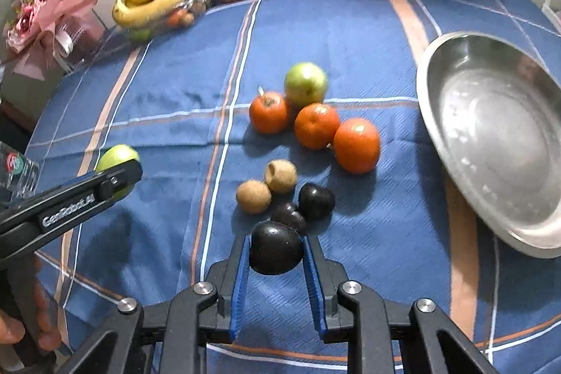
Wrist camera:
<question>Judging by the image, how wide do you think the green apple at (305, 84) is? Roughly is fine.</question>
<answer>~0.04 m.</answer>
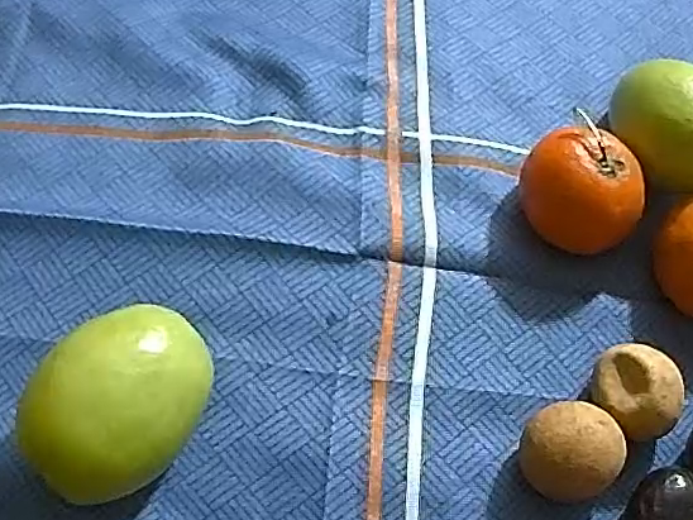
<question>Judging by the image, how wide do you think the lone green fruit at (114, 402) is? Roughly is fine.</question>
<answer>~0.05 m.</answer>
